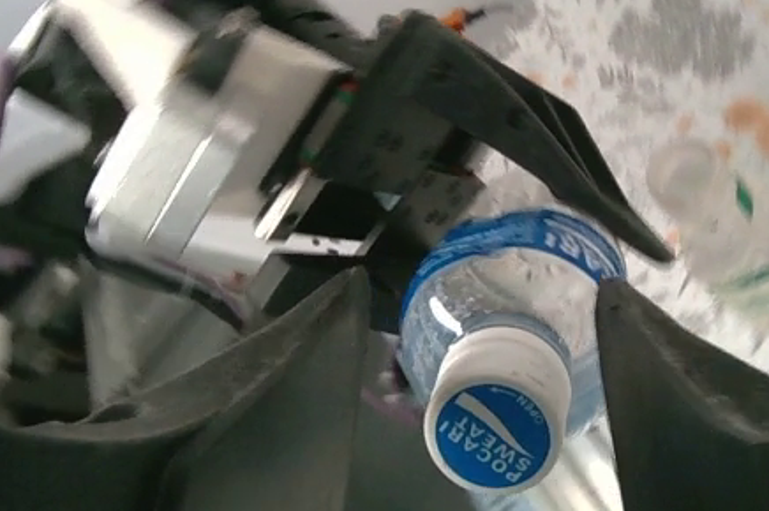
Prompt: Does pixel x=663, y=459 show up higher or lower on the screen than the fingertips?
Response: lower

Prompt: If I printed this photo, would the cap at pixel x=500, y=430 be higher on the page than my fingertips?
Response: no

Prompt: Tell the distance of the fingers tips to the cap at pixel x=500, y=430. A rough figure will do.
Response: 1 inch

